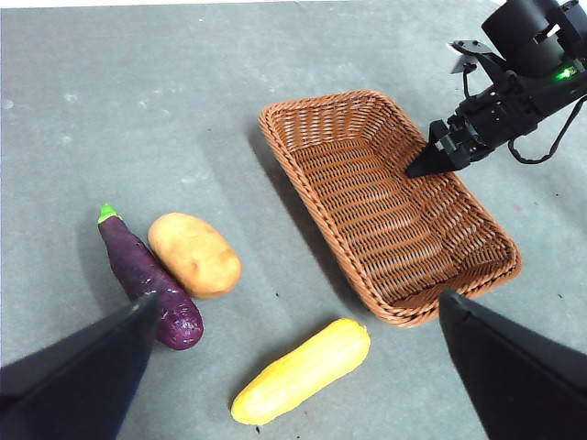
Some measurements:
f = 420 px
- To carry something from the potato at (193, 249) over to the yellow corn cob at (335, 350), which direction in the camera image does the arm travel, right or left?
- Right.
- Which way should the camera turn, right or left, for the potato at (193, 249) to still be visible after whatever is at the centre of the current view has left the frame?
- Left.
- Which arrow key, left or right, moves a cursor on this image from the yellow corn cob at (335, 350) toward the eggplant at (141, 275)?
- Left.
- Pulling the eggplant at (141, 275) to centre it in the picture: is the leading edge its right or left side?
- Right.
